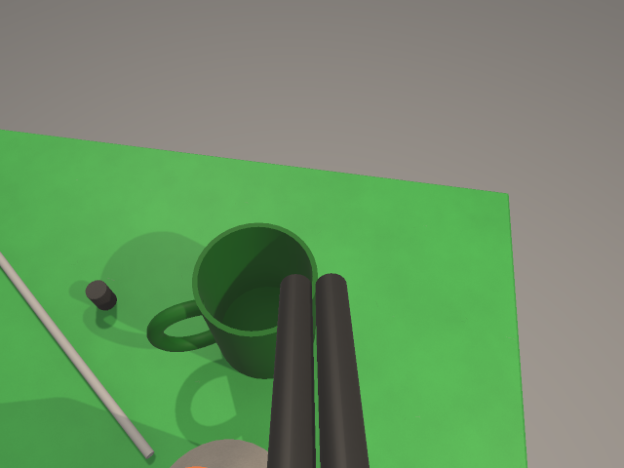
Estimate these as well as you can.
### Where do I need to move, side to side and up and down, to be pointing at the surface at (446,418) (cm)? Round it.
right 9, down 19

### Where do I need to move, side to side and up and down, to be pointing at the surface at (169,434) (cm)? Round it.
left 9, down 20

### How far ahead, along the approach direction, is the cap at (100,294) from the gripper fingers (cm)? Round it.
18

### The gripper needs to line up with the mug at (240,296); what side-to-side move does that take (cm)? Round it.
left 5

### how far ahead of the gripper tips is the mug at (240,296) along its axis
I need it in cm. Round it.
19

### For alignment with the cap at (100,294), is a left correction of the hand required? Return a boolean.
true

